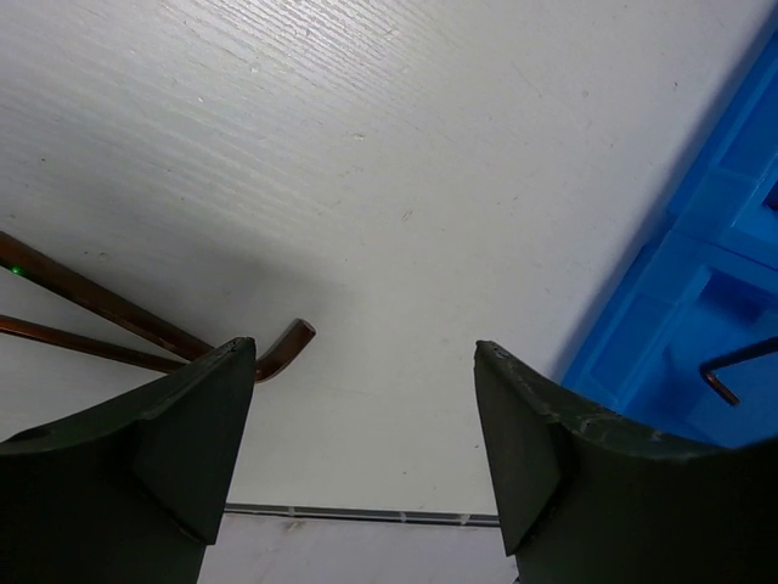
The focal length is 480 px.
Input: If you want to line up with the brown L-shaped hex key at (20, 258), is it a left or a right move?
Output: Left
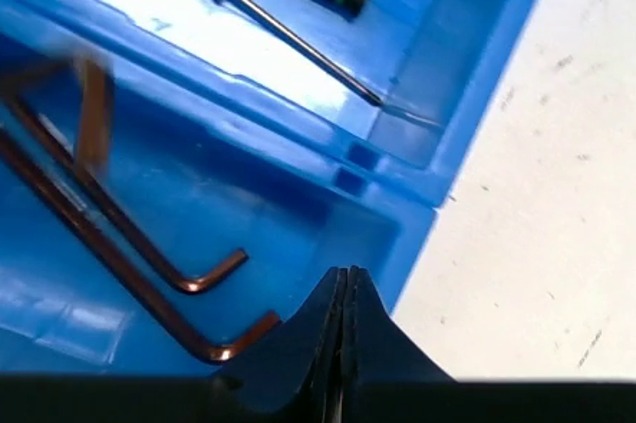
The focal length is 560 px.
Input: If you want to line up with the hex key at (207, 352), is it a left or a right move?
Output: Left
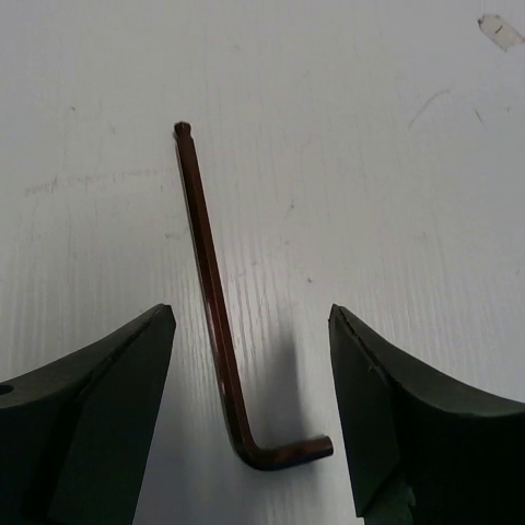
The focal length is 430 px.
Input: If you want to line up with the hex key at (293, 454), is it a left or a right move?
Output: Right
